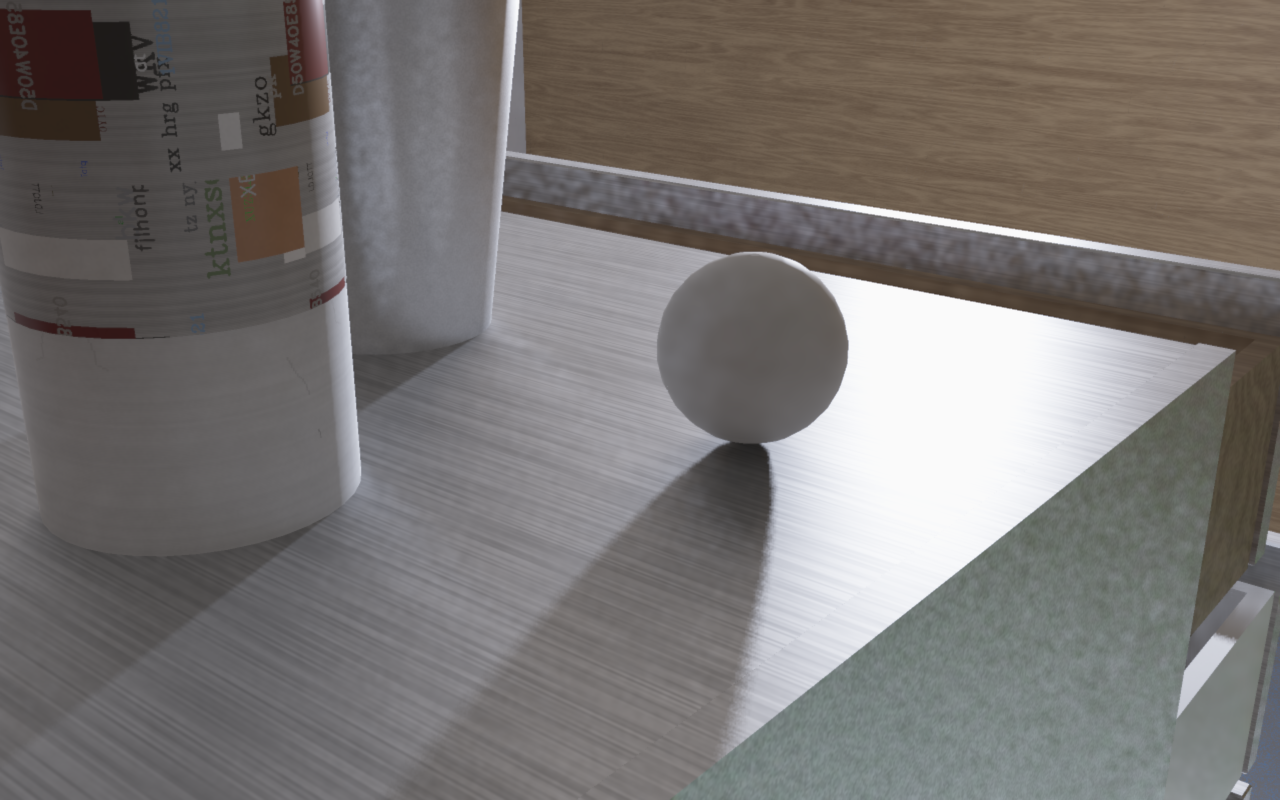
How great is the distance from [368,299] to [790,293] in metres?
0.118

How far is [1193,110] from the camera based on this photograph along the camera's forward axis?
2969 millimetres

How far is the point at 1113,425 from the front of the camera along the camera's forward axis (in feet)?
0.967

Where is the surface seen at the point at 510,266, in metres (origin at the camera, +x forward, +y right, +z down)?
(0.422, -0.040, -0.042)

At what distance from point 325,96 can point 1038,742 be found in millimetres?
194

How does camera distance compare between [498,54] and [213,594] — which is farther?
[498,54]

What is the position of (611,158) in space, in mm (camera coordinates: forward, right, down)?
(4166, -87, -741)

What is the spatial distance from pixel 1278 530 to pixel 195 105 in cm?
326.9

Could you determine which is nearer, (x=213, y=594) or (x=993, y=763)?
(x=213, y=594)

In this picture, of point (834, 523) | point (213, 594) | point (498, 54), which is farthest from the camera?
point (498, 54)

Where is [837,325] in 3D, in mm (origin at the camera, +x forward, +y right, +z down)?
(272, 40, -15)

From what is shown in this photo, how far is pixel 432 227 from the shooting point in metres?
0.331

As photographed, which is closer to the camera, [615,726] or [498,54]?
[615,726]

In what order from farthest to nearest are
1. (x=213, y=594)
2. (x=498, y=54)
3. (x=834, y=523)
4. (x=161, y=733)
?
(x=498, y=54), (x=834, y=523), (x=213, y=594), (x=161, y=733)

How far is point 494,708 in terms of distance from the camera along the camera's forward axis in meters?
0.194

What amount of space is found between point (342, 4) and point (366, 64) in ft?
0.046

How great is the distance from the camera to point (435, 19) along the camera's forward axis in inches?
12.19

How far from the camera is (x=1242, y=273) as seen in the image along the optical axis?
45.8 centimetres

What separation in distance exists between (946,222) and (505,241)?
18.1 cm

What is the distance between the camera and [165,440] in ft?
0.757

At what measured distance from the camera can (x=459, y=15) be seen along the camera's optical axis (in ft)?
1.027

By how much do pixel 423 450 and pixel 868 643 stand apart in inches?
4.42

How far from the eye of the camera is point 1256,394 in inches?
17.20
